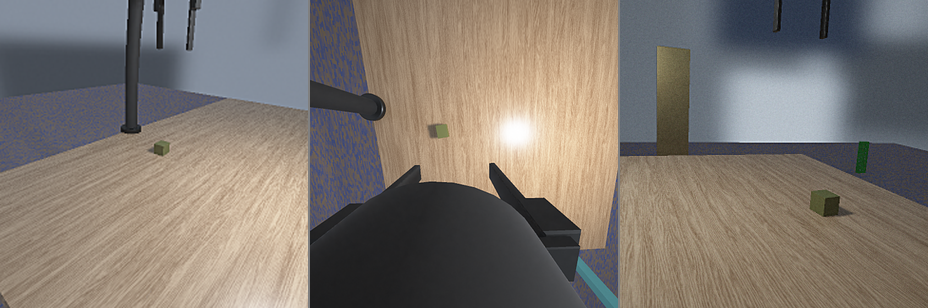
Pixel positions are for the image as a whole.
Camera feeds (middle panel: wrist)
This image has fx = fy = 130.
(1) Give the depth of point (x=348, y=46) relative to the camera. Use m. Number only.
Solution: 0.98
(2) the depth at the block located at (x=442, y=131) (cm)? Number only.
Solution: 45
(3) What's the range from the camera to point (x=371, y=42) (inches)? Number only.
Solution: 17
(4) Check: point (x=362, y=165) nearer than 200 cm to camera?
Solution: yep
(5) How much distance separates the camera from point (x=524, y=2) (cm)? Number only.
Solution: 42
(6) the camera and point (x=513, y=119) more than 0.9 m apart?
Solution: nope
